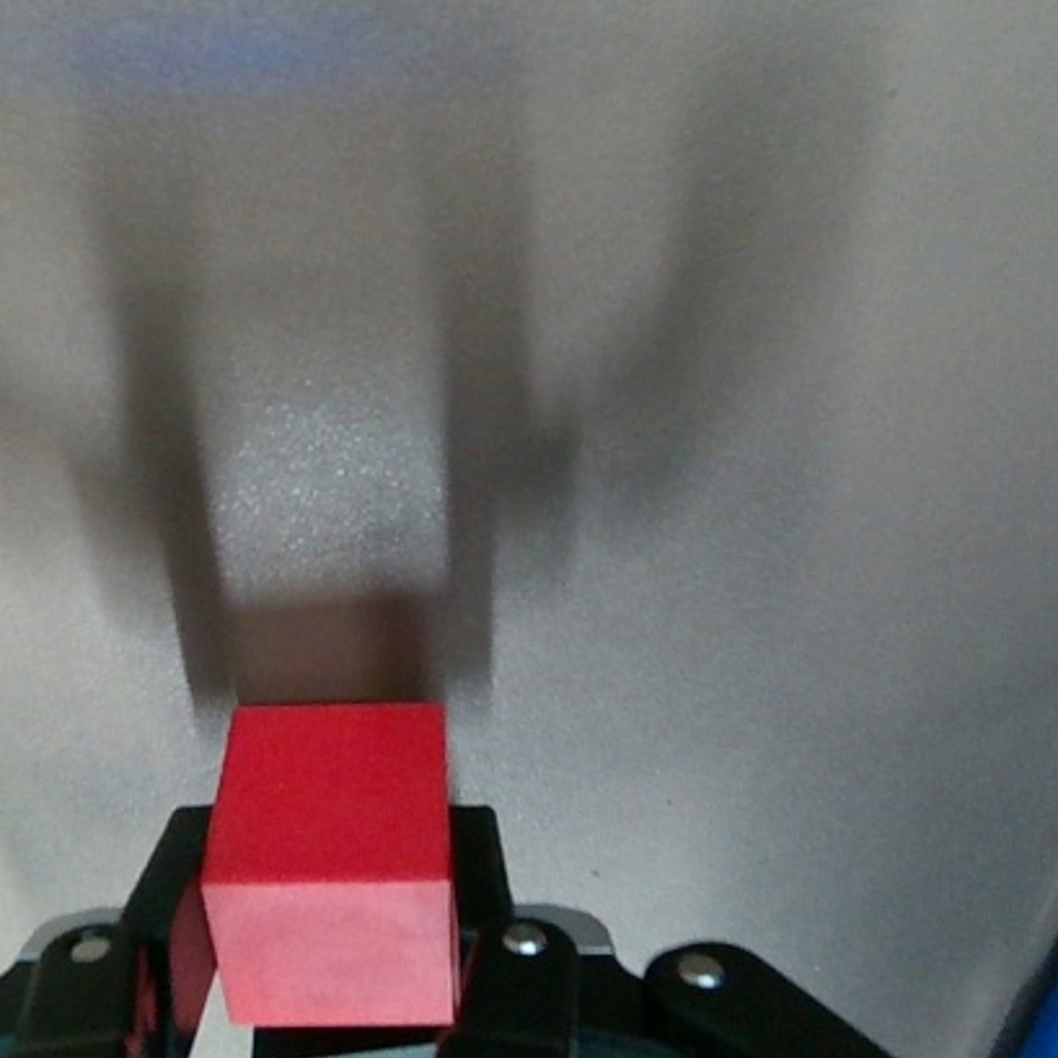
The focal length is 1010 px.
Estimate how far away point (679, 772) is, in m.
0.186
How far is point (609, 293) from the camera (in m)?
0.139
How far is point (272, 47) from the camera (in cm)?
12.1
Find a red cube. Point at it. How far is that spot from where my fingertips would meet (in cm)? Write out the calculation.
Where the fingertips would meet: pixel (333, 857), depth ≈ 16.4 cm
Red cube: pixel (327, 862), depth ≈ 13.9 cm
Forward = object depth - fingertip depth = 13.9 - 16.4 = -2.5 cm
Right of the fingertips ≈ 0.1 cm
Down from the fingertips ≈ -0.8 cm
Distance = √(forward² + right² + down²) = √((-2.5)² + 0.1² + (-0.8)²) = 2.6 cm
